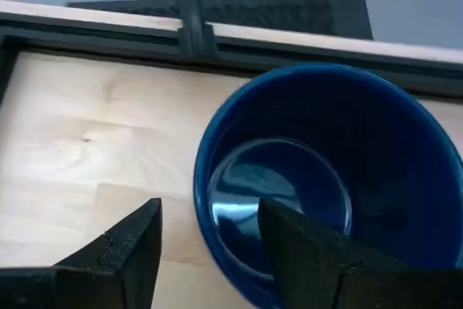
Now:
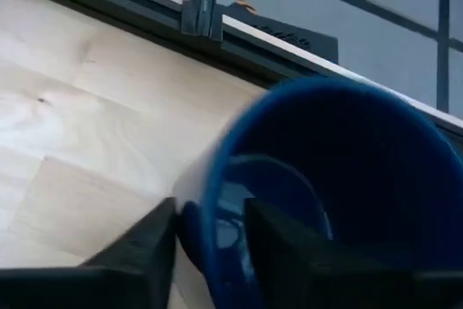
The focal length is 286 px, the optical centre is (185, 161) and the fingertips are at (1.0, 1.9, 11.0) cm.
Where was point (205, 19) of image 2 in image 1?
[198, 38]
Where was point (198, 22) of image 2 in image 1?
[193, 42]
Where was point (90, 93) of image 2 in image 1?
[122, 125]
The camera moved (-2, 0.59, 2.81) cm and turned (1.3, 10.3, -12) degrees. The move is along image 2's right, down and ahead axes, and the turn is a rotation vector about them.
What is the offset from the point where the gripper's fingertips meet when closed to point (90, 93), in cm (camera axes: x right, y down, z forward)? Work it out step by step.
Match in image 1: (122, 125)
Lens distortion: small
With the camera's turn undone = (122, 125) rotated by (-1.3, -10.3, 12) degrees = (75, 111)
Parallax in y = 111 - 93 = 18 px
Pixels from centre = 111 - 161 = -50 px
Depth = (focal length * move down - pixels from centre * move ahead) / parallax = (286 * 0.59 - (-50) * 2.81) / 18 = (168.74 - (-140.5)) / 18 = 309.24 / 18 = 17.2 cm
Right of the camera = (x - centre x) * depth / focal length = (90 - 185) * 17.2 / 286 = -5.7 cm
Down from the camera = (y - centre y) * depth / focal length = (93 - 161) * 17.2 / 286 = -4.1 cm
From the fingertips = (right, down, depth) - fingertips = (-5.7, -4.1, 17.2) - (1.0, 1.9, 11.0) = (-6.7, -6.0, 6.2) cm
Between the fingers? no
